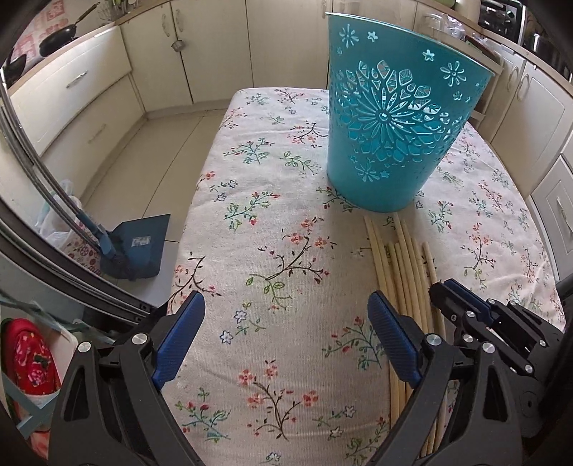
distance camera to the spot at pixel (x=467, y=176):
22.5cm
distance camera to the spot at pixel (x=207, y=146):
92.0cm
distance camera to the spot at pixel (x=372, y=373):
12.2cm
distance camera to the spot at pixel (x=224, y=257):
17.0cm
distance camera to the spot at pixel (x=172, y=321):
8.2cm
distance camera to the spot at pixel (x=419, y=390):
4.4cm
